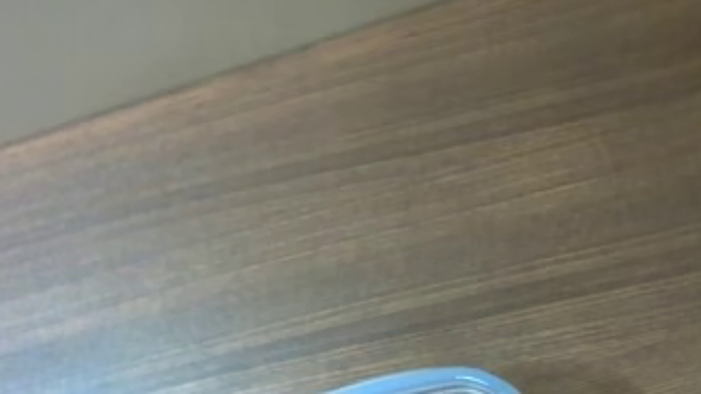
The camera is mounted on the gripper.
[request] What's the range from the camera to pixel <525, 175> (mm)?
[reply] Around 437 mm
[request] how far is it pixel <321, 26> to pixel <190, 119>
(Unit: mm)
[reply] Around 121 mm
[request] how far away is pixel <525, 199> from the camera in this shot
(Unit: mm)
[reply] Around 429 mm
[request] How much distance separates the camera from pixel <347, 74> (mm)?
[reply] Around 525 mm
